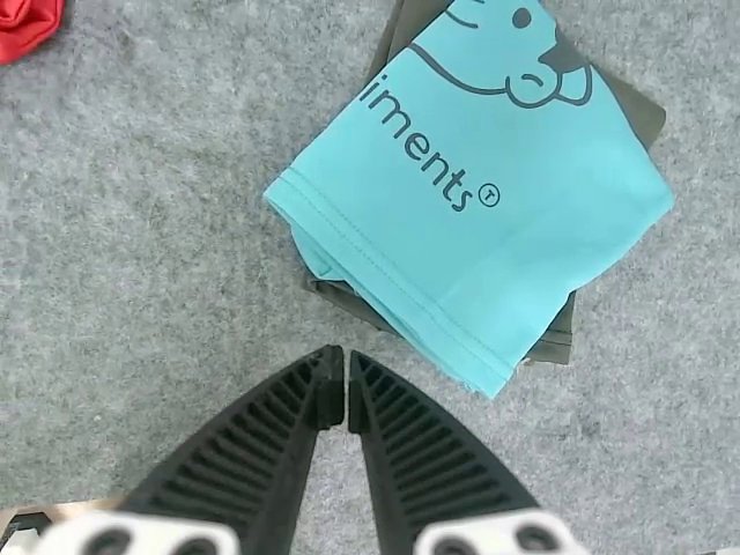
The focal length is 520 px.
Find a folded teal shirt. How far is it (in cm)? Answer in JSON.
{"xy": [487, 161], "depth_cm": 25.6}
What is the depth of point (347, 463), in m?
0.30
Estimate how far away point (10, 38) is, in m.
0.23
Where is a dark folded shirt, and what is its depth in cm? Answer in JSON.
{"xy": [559, 338], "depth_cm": 28.8}
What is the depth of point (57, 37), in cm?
23.9
